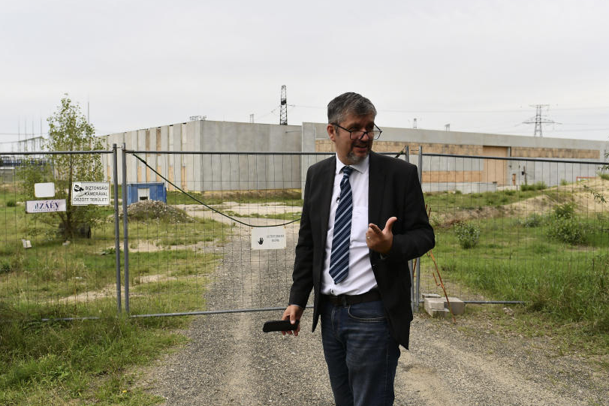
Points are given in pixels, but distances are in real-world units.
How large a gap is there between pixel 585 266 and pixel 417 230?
6356 mm

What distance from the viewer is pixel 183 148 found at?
42.3 metres

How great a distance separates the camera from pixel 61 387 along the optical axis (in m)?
4.21

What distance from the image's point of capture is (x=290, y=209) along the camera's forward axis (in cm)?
726

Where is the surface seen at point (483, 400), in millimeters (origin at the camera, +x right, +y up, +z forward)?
(1511, -1670, 4146)

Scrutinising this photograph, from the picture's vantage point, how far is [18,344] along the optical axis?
4.94 meters

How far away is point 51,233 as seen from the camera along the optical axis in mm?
12541

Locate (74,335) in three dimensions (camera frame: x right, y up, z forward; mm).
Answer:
(-2471, -1421, 5228)

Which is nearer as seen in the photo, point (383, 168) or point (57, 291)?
point (383, 168)

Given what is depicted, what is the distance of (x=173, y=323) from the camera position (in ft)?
20.2

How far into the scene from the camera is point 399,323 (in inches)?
88.3

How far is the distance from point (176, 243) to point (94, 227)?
2.89 m

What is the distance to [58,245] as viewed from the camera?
12.2 m

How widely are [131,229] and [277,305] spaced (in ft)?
30.6

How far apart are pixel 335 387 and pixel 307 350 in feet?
9.43

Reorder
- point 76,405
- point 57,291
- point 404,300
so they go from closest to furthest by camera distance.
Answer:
point 404,300, point 76,405, point 57,291

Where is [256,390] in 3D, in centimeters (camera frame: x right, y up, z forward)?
(-43, -167, 434)

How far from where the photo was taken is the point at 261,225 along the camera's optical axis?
6739 mm

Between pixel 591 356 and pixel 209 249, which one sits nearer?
pixel 591 356

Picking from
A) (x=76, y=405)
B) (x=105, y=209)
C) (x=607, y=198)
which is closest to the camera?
(x=76, y=405)

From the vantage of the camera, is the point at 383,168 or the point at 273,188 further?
the point at 273,188

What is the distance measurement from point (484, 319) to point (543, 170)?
1732 inches

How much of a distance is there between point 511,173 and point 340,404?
1871 inches
